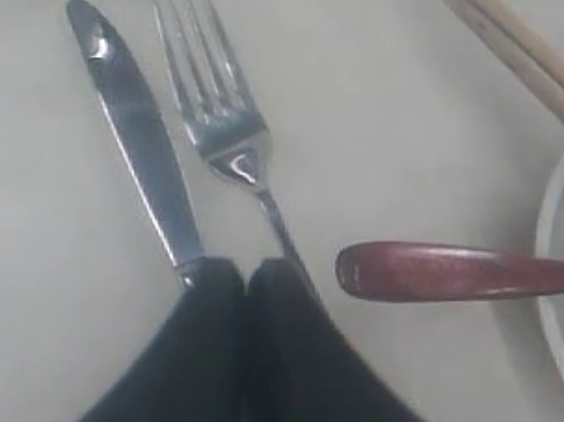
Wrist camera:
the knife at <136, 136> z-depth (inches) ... 12.4
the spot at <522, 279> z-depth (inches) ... 10.6
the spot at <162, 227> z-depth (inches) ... 12.2
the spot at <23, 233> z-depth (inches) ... 12.0
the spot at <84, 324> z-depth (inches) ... 11.9
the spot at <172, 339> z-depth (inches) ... 3.7
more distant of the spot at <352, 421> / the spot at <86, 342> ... spot at <86, 342>
